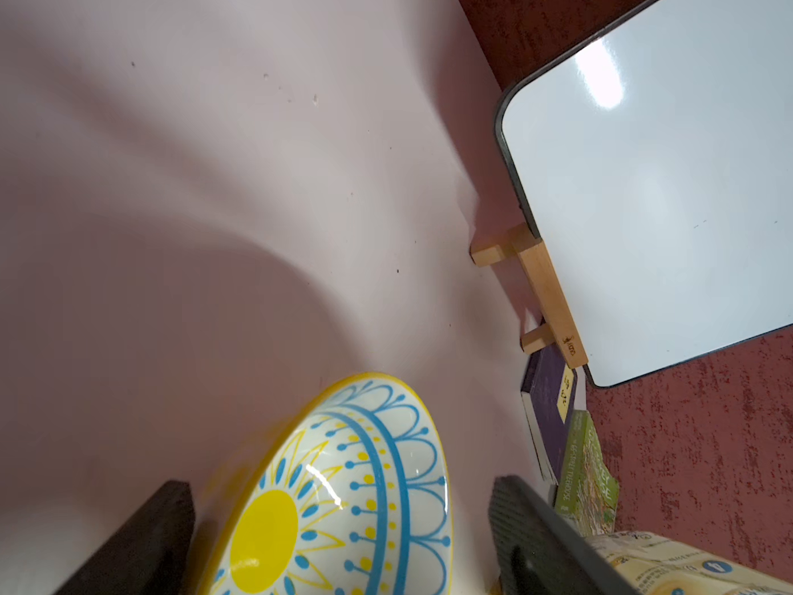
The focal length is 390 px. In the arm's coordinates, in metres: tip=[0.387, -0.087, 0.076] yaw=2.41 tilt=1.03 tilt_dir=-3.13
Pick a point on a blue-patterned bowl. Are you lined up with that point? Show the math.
Blue-patterned bowl: at (332, 548)
Going straight down, the gripper lands at: (202, 450)
Error right in the image: about 0.051 m
Error up in the image: about -0.043 m
Image right, in the arm's axes = (cos(yaw), sin(yaw)) = (cos(2.41), sin(2.41)) = (-0.744, 0.668)
Image up, in the arm's axes = (-sin(yaw), cos(yaw)) = (-0.668, -0.744)
Move = error right * image right + error up * image up = 0.051 * (-0.744, 0.668) + (-0.043) * (-0.668, -0.744) = (-0.009, 0.066) m
Target = tip + move = (0.387, -0.087) + (-0.009, 0.066) = (0.378, -0.021) m
Distance to move = sqrt((-0.009)^2 + 0.066^2) = 0.067 m
Lined up (within 0.02 m)? 0.067 >= 0.02, so no
